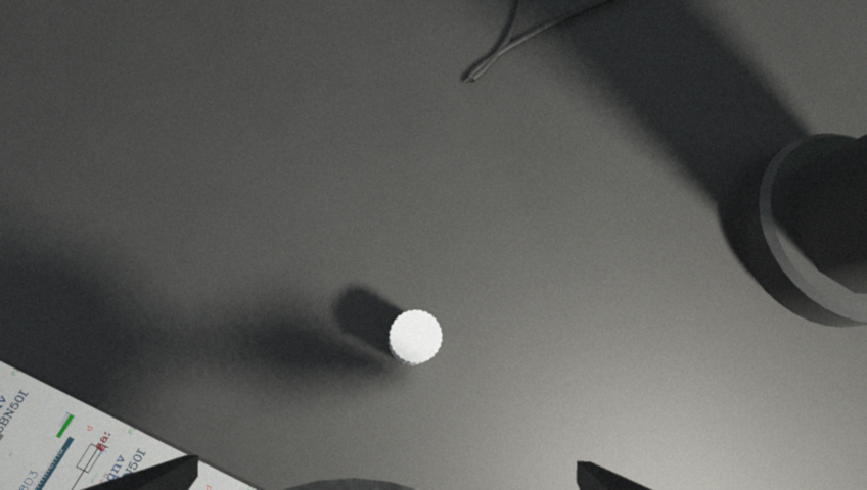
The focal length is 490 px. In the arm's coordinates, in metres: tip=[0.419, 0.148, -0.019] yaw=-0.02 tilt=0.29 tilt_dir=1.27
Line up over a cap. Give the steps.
Cap: at (414, 337)
Spot straight below the gripper: (386, 441)
Offset right in the picture ≈ 0.007 m
Offset up in the picture ≈ 0.038 m
Picture right, in the arm's axes = (cos(yaw), sin(yaw)) = (cos(-0.02), sin(-0.02)) = (1.000, -0.020)
Picture up, in the arm's axes = (-sin(yaw), cos(yaw)) = (0.020, 1.000)
Move = offset right × picture right + offset up × picture up = 0.007 × (1.000, -0.020) + 0.038 × (0.020, 1.000) = (0.008, 0.038) m
Target = tip + move = (0.419, 0.148) + (0.008, 0.038) = (0.427, 0.186) m
Distance to move = √(0.008² + 0.038²) = 0.039 m
Lined up before moving (within 0.02 m)? 0.039 ≥ 0.02, so no
